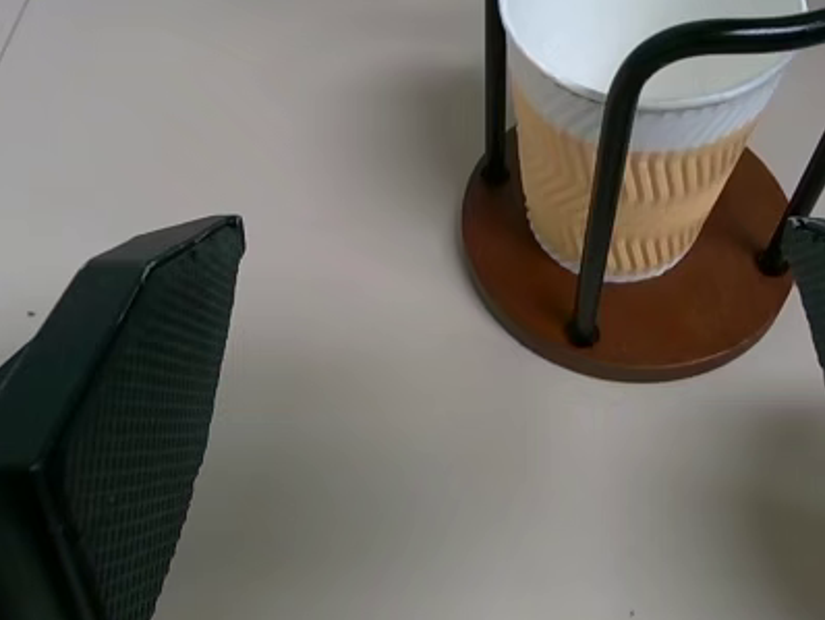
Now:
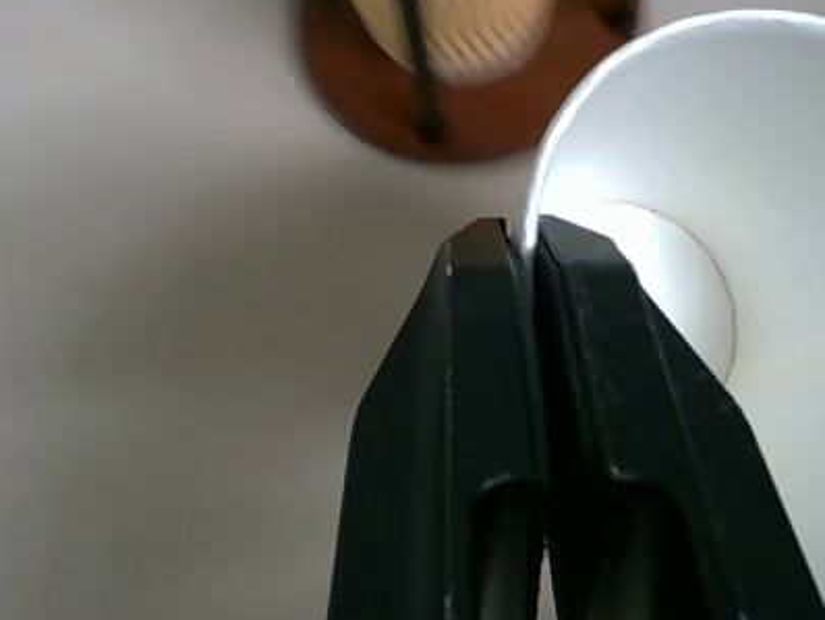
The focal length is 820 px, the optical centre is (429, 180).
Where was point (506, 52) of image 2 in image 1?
[662, 275]
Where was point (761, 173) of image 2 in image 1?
out of view
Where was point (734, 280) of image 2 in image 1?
out of view
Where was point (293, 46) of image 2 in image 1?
[457, 236]
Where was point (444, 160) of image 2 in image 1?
[589, 366]
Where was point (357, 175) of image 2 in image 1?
[500, 365]
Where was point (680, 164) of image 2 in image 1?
out of view
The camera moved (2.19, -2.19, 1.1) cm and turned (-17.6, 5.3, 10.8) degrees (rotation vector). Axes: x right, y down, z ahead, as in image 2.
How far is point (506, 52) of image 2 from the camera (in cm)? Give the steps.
In image 1: (662, 275)
Lens distortion: small
With the camera's turn undone = (662, 275) rotated by (17.6, -5.3, -10.8) degrees = (575, -16)
Parallax in x = 575 - 506 = 69 px
Pixels from centre = 575 - 429 = 146 px
Depth = (focal length × move right - pixels from centre × move ahead) / parallax = (820 × 2.19 - 146 × 1.1) / 69 = (1795.8 - 160.6) / 69 = 1635.2 / 69 = 23.7 cm
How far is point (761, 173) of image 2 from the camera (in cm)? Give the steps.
In image 1: out of view, so can't triangulate
Depth ≈ 13.1 cm
